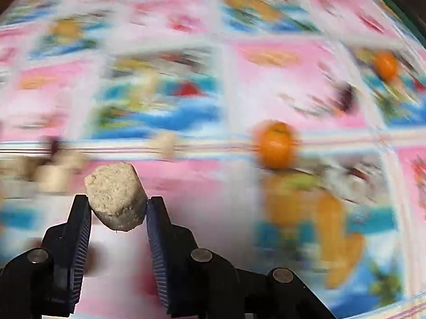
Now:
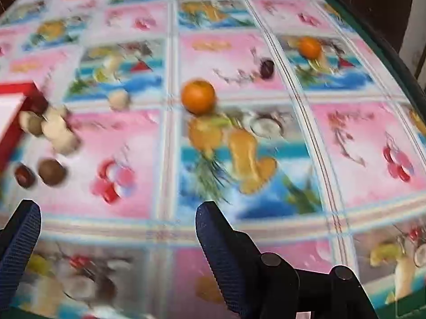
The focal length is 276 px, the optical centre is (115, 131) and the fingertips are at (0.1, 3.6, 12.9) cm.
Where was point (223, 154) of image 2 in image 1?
[308, 233]
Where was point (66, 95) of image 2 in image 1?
[91, 129]
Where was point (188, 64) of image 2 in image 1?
[249, 87]
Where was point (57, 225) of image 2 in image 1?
out of view
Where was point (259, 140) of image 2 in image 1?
[347, 207]
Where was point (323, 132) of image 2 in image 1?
[409, 190]
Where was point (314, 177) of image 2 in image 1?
[399, 255]
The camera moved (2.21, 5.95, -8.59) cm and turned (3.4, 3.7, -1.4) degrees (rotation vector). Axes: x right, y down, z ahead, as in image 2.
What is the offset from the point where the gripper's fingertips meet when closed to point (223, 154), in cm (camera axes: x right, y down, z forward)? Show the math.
Same point in image 1: (308, 233)
Lens distortion: too large to triangulate
Depth by eye ≈ 23.5 cm
Right of the camera ≈ 9.7 cm
Down from the camera ≈ 2.1 cm
From the fingertips = (right, down, depth) - fingertips = (9.7, 2.1, 23.5) - (0.1, 3.6, 12.9) = (9.6, -1.5, 10.6) cm
Would the fingertips close on that exact spot? no
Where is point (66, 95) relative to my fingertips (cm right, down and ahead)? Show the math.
Same point in image 1: (91, 129)
Lens distortion: small
Corrected for the turn = (91, 129) rotated by (-3.4, -3.7, 1.4) degrees = (73, 145)
Parallax in y = 145 - 95 = 50 px
Pixels from centre = 145 - 131 = 14 px
Depth = (focal length * move down - pixels from centre * move ahead) / parallax = (276 * 5.95 - 14 * (-8.59)) / 50 = (1642.2 - (-120.26)) / 50 = 1762.46 / 50 = 35.2 cm
Right of the camera ≈ -6.5 cm
Down from the camera ≈ -4.7 cm
From the fingertips = (right, down, depth) - fingertips = (-6.5, -4.7, 35.2) - (0.1, 3.6, 12.9) = (-6.6, -8.3, 22.3) cm
Would the fingertips close on that exact spot? no
